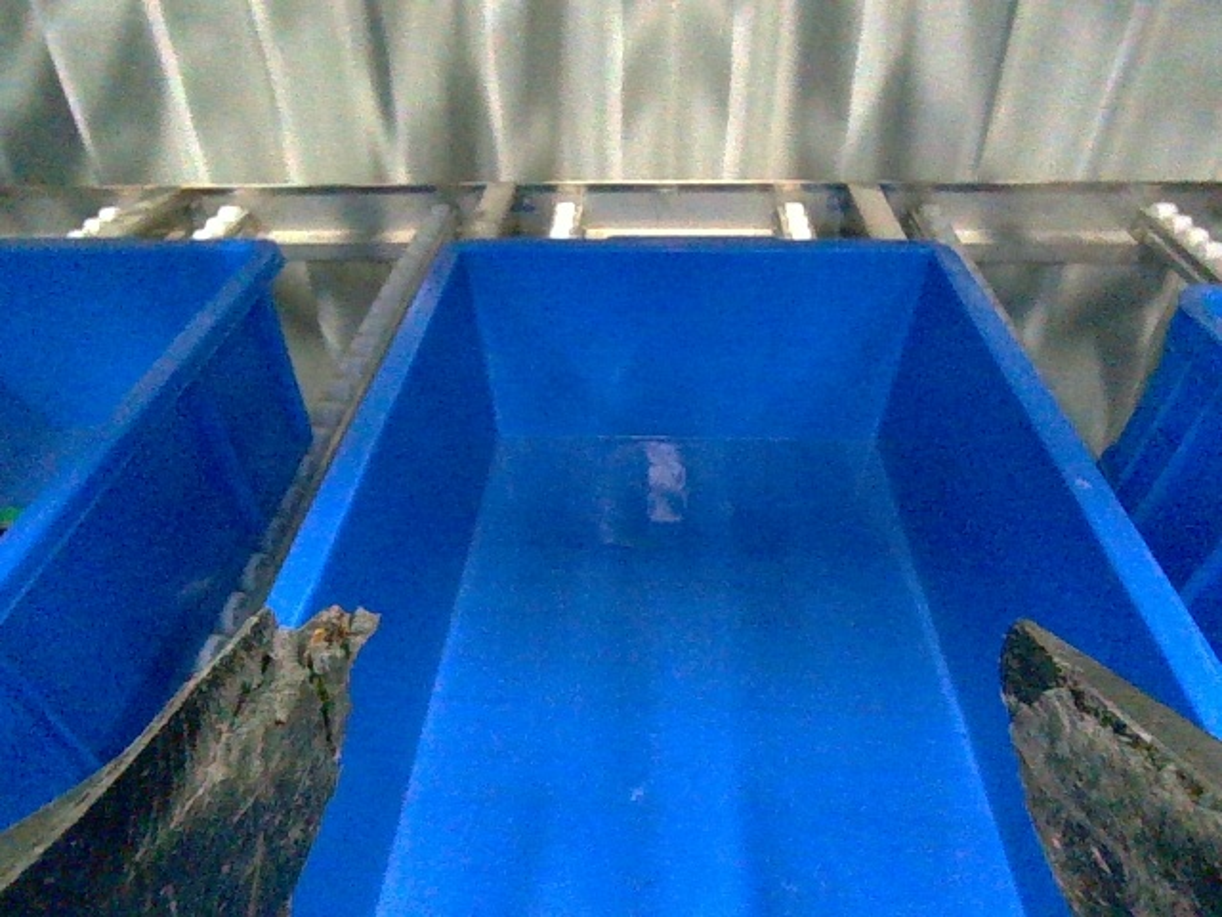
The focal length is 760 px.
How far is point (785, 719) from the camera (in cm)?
45.3
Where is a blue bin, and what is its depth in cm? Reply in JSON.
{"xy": [697, 520], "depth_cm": 59.4}
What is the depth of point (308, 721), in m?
0.088
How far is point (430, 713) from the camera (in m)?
0.459
